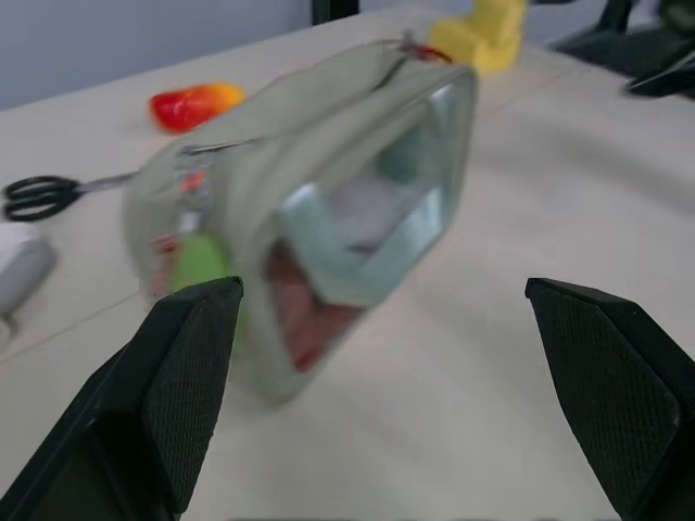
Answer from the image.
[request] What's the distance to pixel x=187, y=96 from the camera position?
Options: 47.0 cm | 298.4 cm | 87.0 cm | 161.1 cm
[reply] 47.0 cm
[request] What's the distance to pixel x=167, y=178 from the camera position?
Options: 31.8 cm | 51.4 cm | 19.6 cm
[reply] 19.6 cm
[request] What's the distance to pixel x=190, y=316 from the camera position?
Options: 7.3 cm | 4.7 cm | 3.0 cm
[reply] 7.3 cm
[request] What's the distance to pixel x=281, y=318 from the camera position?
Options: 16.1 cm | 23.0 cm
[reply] 23.0 cm
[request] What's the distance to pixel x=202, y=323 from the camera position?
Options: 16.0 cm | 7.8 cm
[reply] 7.8 cm
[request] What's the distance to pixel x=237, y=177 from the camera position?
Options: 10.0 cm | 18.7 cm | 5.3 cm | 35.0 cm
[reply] 18.7 cm
